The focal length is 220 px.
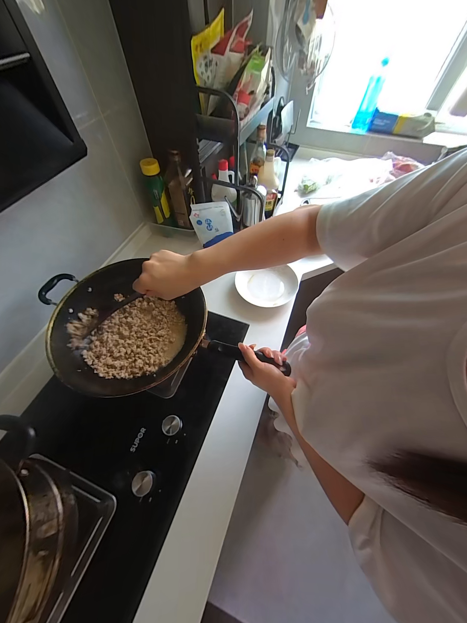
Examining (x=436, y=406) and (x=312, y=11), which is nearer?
(x=436, y=406)

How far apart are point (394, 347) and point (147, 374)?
45.2 cm

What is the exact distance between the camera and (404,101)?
97.2 cm

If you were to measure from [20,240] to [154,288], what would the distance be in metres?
0.39

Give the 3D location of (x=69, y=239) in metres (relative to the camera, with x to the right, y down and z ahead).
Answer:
(-0.427, -0.187, 0.578)

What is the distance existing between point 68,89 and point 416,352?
812 mm

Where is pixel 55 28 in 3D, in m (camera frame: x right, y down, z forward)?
(-0.326, -0.517, 0.405)

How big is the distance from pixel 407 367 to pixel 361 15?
1.14m

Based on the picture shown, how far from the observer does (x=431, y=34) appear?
800 millimetres

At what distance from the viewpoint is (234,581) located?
2.853 feet

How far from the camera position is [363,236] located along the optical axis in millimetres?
285

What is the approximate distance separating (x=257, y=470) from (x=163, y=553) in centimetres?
83.7

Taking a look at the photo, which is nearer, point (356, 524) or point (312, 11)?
point (356, 524)

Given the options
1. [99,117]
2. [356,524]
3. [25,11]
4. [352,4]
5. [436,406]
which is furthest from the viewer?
[352,4]

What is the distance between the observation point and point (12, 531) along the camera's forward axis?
1.127 ft

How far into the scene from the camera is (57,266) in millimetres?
572

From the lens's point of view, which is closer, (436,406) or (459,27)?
(436,406)

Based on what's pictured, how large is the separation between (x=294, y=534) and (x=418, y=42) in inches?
81.96

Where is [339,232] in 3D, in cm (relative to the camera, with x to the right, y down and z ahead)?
(14.6, -10.8, 30.5)

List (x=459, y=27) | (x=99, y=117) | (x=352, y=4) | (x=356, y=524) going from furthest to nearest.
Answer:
(x=459, y=27) > (x=352, y=4) > (x=99, y=117) > (x=356, y=524)

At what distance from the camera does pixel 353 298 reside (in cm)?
28.7

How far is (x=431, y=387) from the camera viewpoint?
0.608 feet

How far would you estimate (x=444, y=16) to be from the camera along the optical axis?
2.513 ft
